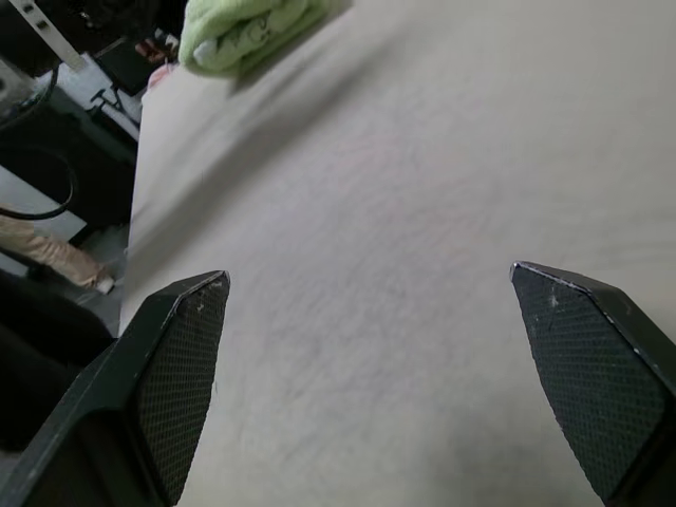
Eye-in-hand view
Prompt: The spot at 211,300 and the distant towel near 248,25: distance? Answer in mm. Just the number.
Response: 345

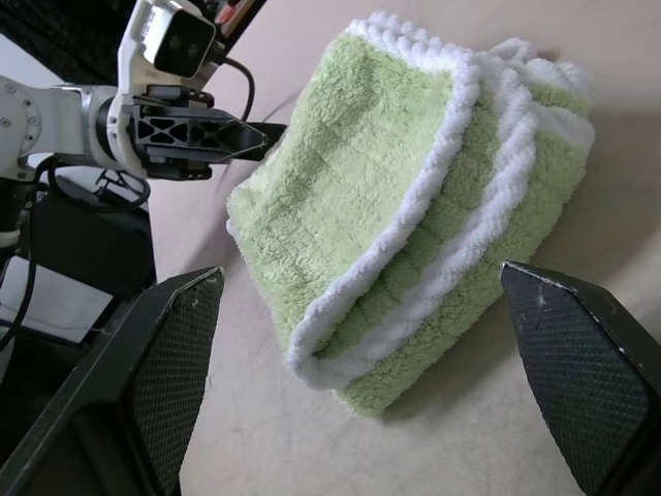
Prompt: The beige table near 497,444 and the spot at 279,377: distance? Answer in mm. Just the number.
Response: 106

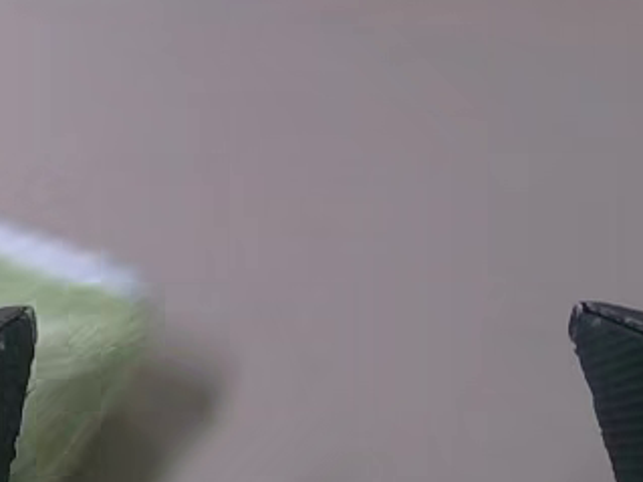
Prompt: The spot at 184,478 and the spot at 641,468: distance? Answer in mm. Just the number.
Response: 131

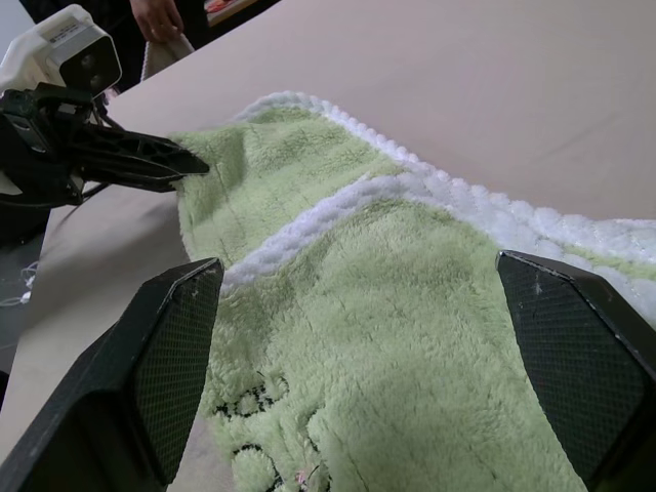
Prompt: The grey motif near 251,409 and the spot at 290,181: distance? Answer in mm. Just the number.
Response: 126

